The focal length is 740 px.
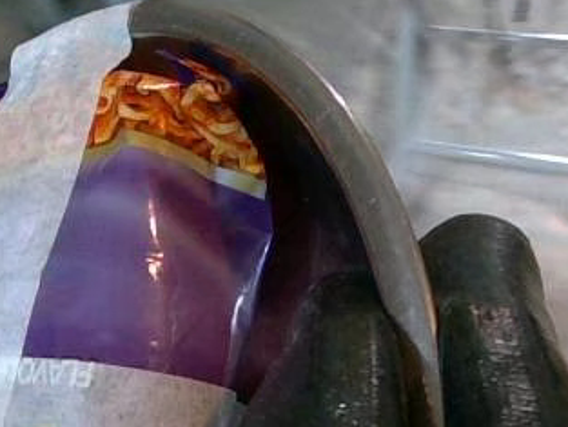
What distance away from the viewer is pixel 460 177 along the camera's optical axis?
3.449 feet

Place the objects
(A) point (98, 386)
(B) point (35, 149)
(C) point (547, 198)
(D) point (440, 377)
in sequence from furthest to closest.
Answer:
(C) point (547, 198)
(B) point (35, 149)
(A) point (98, 386)
(D) point (440, 377)

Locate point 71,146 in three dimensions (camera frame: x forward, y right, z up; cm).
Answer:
(11.4, -3.2, 1.0)

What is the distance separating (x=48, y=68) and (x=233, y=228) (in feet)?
0.15

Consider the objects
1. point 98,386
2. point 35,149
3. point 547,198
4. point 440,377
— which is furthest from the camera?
point 547,198

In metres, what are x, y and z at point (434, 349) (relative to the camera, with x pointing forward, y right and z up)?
(0.070, 0.015, -0.013)

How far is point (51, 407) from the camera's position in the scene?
93 millimetres

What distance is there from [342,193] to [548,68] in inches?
45.00

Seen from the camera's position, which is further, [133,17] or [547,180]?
[547,180]

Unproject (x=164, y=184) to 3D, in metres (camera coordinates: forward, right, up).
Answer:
(0.107, -0.017, 0.004)

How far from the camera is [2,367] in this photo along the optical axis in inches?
3.92

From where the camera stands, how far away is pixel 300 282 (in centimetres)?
10.5

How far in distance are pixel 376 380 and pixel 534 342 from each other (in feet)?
0.05

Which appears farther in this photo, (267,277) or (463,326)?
(267,277)

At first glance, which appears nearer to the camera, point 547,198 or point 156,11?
point 156,11

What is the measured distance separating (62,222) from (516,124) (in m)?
1.06

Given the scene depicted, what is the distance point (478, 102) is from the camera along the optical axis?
113.3 cm

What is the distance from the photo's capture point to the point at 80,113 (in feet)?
0.39

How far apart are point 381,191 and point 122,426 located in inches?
1.67

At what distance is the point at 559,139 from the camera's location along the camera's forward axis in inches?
41.36

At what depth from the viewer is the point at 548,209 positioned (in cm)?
98.0

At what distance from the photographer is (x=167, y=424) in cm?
9.1

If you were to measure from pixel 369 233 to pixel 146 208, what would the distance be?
0.116ft
